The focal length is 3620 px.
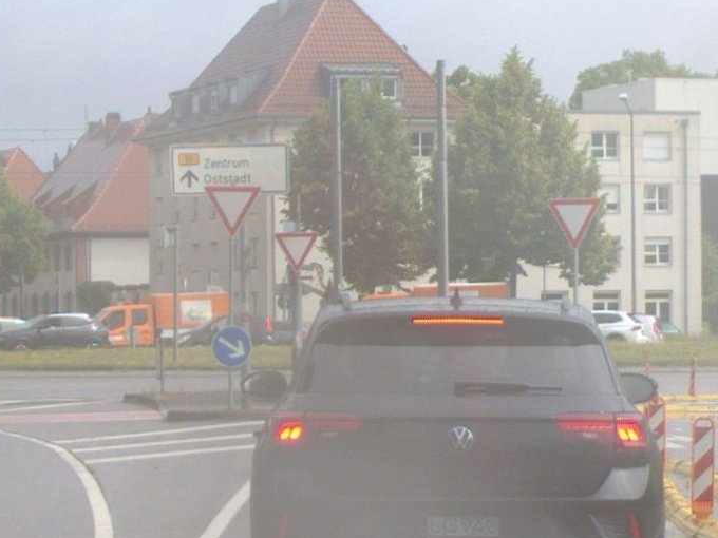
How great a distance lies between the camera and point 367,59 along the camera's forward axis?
56.5 metres

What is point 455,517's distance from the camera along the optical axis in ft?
48.0

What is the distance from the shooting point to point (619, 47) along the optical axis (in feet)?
184

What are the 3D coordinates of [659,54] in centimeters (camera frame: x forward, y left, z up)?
(5210, -433, 307)

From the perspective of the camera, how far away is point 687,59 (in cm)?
5687

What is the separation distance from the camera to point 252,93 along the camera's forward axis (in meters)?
56.2

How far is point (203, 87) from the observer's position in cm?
5596

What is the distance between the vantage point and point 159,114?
5581 cm

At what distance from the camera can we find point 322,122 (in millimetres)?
56377

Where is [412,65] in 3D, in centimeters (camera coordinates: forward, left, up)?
(5638, -84, 314)

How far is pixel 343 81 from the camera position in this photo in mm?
56275
